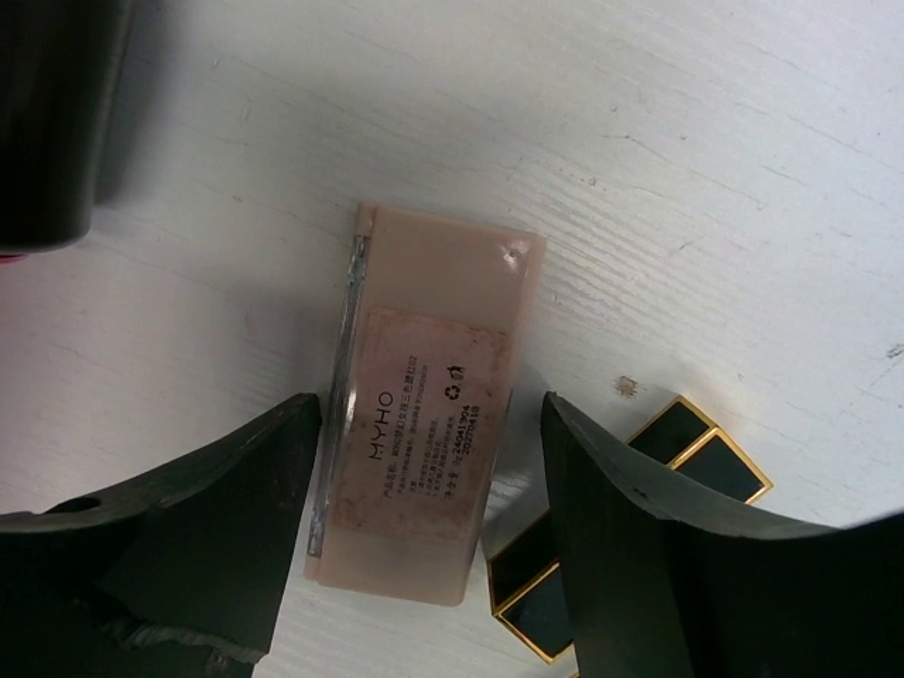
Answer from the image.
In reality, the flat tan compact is 45 mm wide.
